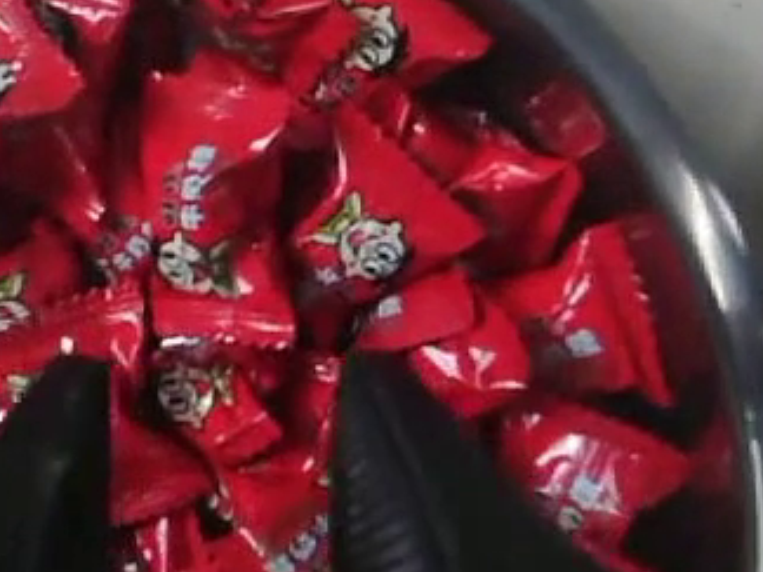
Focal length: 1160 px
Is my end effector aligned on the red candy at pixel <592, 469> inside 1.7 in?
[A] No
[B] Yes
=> A
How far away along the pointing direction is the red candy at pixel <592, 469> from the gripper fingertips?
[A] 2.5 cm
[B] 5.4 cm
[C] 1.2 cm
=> B
